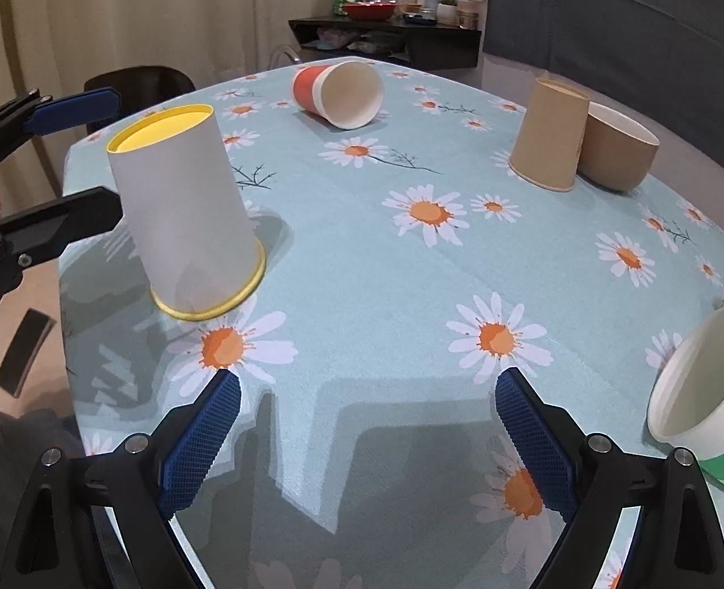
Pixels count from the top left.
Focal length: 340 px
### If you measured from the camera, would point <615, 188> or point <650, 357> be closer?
point <650, 357>

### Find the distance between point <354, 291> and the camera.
around 17.8 cm

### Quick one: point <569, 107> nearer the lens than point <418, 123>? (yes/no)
yes

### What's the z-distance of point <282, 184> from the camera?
around 24.6 cm

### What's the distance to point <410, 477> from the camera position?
around 11.8 cm

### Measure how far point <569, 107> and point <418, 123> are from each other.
around 17.0 cm

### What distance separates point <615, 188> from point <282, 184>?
around 31.1 cm

